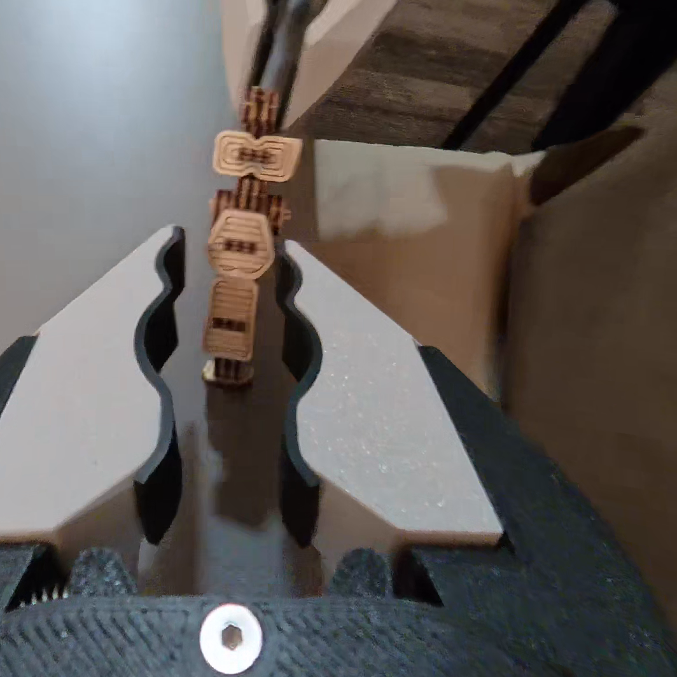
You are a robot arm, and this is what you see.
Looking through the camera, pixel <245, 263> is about 13 centimeters away.
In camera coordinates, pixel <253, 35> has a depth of 14 centimeters.
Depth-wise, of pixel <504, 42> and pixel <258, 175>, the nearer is pixel <258, 175>.
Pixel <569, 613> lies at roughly 7 centimeters from the camera.
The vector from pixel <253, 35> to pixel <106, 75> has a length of 10 centimeters.
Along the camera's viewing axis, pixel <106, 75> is 19 centimeters out.
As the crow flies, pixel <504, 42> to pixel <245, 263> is 156 centimeters.
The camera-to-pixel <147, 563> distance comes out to 15 centimeters.
